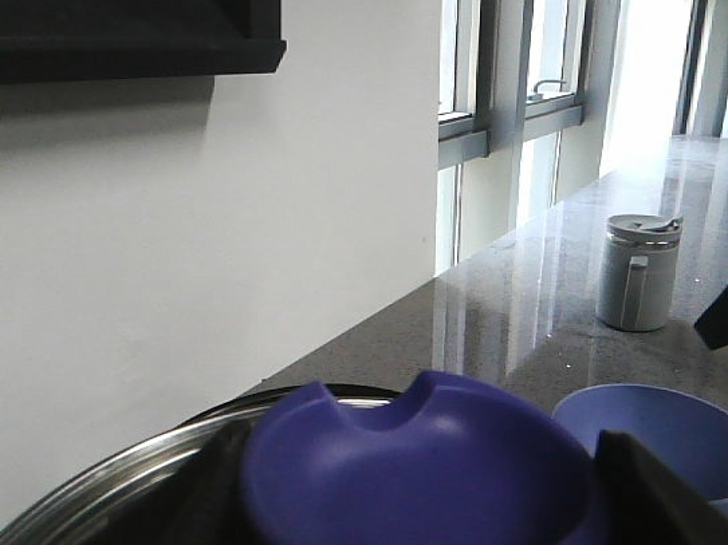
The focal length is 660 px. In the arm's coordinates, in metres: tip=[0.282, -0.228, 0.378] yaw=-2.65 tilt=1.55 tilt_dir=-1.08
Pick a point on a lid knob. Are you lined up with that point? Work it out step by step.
Lid knob: at (416, 473)
Where the gripper would land if it went straight down: (427, 472)
Gap right in the picture: about -0.002 m
Gap up in the picture: about -0.009 m
Picture right, in the arm's axes = (cos(yaw), sin(yaw)) = (cos(-2.65), sin(-2.65)) = (-0.882, -0.472)
Picture up, in the arm's axes = (-sin(yaw), cos(yaw)) = (0.472, -0.882)
Move = gap right * picture right + gap up * picture up = -0.002 * (-0.882, -0.472) + (-0.009) * (0.472, -0.882) = (-0.002, 0.009) m
Goal = tip + move = (0.282, -0.228) + (-0.002, 0.009) = (0.280, -0.219) m
Distance to move = sqrt((-0.002)^2 + 0.009^2) = 0.009 m
Lined up (within 0.02 m)? 0.009 < 0.02, so yes
